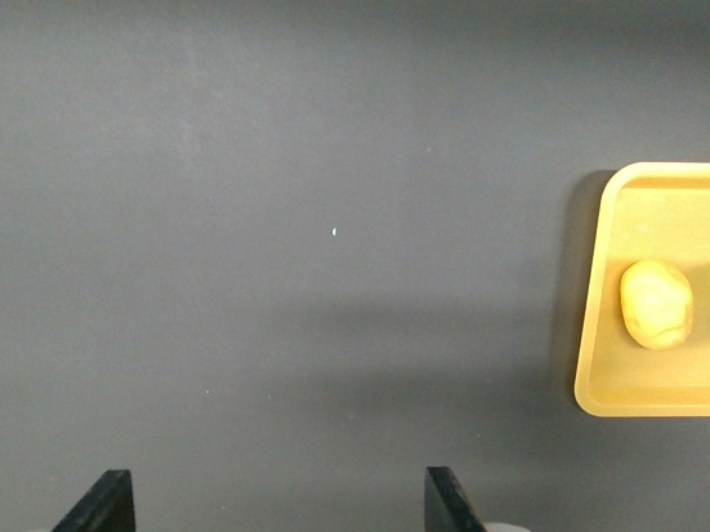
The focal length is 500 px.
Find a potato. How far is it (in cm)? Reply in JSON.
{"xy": [656, 293], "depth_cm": 48.0}
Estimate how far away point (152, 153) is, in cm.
48.5
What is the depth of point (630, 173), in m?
0.476
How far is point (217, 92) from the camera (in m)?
0.473
